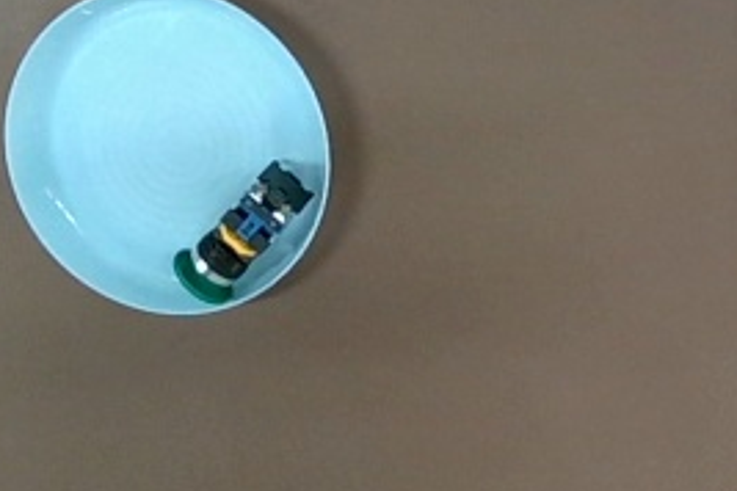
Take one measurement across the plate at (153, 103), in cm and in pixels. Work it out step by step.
True size ≈ 18.6 cm
Opposite edges: (6, 148), (329, 148)
Size in the image = 329 - 6 = 323 px
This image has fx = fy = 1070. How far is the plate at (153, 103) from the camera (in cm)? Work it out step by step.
Depth = focal length · true size / size in the image = 1070 · 18.6 / 323 = 61.6 cm
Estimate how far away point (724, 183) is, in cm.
56.5
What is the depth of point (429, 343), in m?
0.603
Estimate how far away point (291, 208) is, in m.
0.565
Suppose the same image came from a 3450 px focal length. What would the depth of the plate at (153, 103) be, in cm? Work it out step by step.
Depth = focal length · true size / size in the image = 3450 · 18.6 / 323 = 198.7 cm
